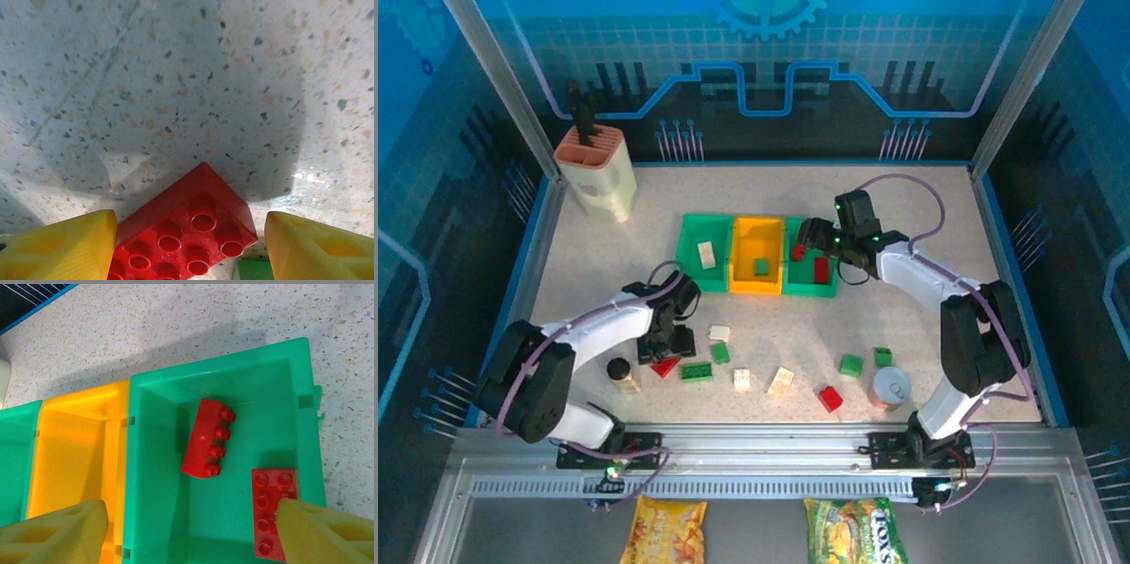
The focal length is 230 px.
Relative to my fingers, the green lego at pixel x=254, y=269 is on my right.
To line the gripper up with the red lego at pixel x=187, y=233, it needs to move 0.1 cm left.
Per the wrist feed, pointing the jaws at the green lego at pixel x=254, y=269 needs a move down.
